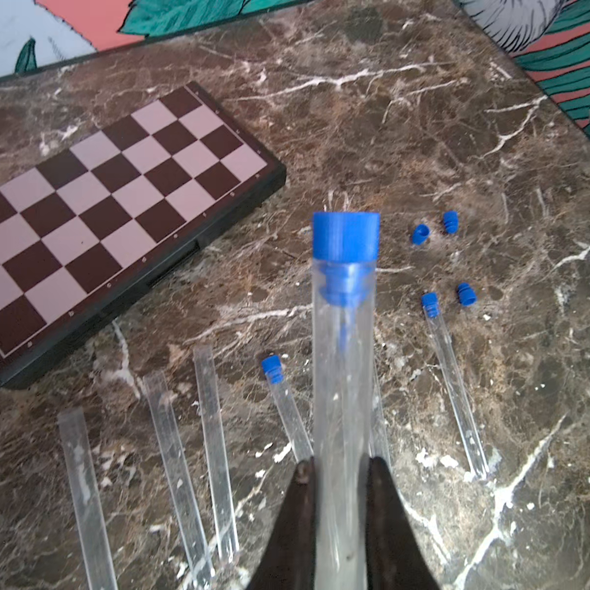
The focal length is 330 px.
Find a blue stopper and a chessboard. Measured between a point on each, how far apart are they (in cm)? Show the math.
Blue stopper: pixel (271, 363), depth ≈ 28.3 cm
Chessboard: pixel (32, 265), depth ≈ 26.3 cm
Difference across the image ≈ 20.2 cm
Depth difference = 28.3 − 26.3 = 2.0 cm
Total distance = √(difference across the image² + depth difference²) = √(20.2² + 2.0²) = 20.3 cm
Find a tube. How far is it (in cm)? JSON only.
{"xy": [431, 306], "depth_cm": 32.6}
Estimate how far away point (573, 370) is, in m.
0.34
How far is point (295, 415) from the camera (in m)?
0.28
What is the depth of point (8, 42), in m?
0.37
